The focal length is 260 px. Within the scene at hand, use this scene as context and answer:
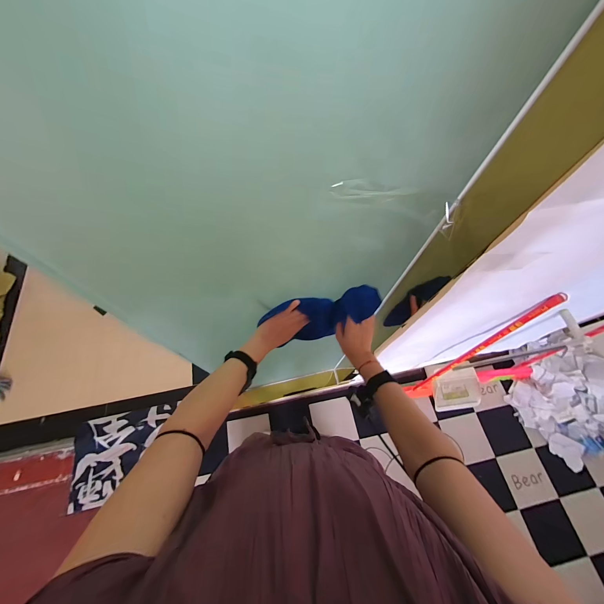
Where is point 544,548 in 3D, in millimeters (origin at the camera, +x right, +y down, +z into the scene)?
(1110, 1129, 1186)

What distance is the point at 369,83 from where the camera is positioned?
42.3cm

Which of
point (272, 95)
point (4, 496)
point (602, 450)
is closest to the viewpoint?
point (272, 95)

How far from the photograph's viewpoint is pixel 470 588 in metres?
0.190

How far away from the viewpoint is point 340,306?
21.78 inches

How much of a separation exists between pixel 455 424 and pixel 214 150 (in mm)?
1642

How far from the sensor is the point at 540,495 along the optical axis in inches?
50.17

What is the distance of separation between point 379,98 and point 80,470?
1882 mm

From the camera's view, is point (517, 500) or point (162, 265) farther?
point (517, 500)

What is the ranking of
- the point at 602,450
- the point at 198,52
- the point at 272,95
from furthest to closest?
the point at 602,450
the point at 272,95
the point at 198,52

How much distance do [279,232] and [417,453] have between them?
1.486 feet

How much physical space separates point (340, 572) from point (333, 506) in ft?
0.149

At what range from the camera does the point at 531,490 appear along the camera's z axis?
128.2 centimetres

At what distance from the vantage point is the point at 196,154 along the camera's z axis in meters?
0.415

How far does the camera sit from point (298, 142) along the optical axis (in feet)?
1.536

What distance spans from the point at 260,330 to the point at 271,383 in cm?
93.1

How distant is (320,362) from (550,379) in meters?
1.267

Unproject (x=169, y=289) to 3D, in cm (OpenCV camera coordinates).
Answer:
(-21.9, -2.1, 42.6)

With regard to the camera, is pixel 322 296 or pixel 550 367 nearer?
pixel 322 296

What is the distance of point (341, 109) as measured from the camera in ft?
1.453

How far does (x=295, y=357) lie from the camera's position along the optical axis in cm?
140.5

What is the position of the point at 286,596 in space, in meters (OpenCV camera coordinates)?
(-0.011, 0.208, 0.183)

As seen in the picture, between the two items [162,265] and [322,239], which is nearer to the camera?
[162,265]
